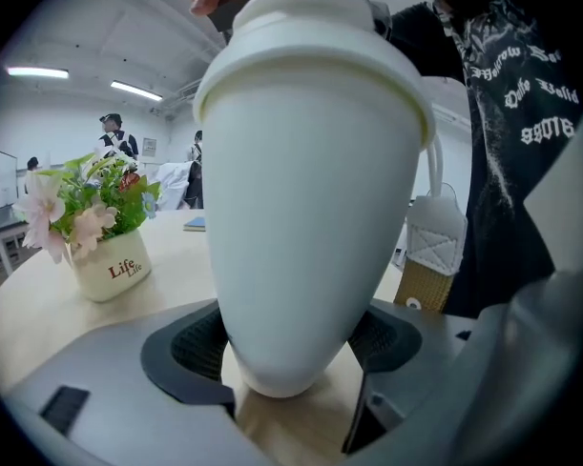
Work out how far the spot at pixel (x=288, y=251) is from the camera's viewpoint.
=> 6.0 centimeters
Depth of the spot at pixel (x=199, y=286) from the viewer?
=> 18.9 centimeters
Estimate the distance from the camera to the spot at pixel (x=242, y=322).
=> 8.4 centimeters
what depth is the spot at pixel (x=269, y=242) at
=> 6.0 centimeters
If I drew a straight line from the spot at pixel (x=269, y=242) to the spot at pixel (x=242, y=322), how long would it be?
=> 6.5 centimeters
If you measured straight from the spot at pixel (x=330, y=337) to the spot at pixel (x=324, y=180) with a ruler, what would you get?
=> 10.2 centimeters
